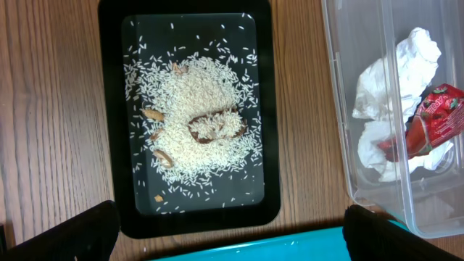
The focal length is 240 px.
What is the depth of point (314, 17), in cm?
31.4
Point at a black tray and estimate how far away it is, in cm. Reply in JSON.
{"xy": [121, 13], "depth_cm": 27.9}
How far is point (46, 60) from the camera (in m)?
0.275
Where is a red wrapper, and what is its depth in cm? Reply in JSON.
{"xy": [437, 125], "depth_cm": 30.2}
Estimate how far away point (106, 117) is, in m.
0.285
